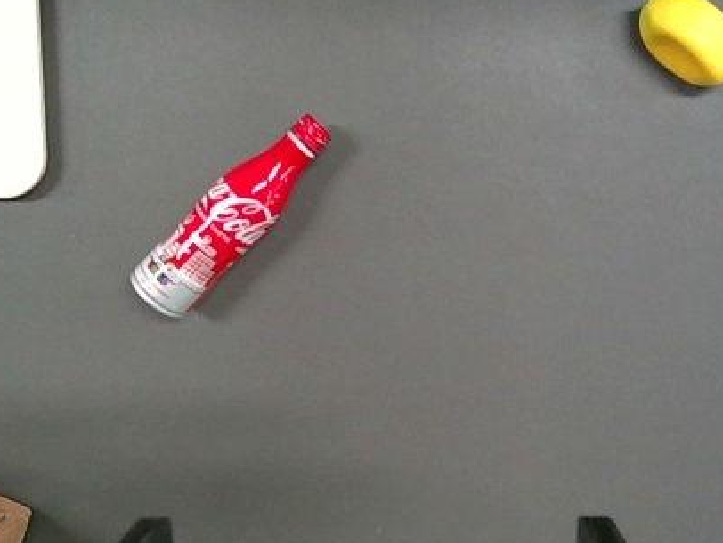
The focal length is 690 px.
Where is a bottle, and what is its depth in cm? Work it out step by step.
Location: (243, 205)
Edge pixels: (148, 303), (320, 125)
Apparent span = sqrt((320 - 148)^2 + (303 - 125)^2) = 248 px
Real span: about 18.7 cm
Depth = focal length * real span / apparent span = 690 * 18.7 / 248 = 52.0 cm
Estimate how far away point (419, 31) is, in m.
0.55
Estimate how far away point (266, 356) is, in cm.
57.6
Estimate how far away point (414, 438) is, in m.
0.58
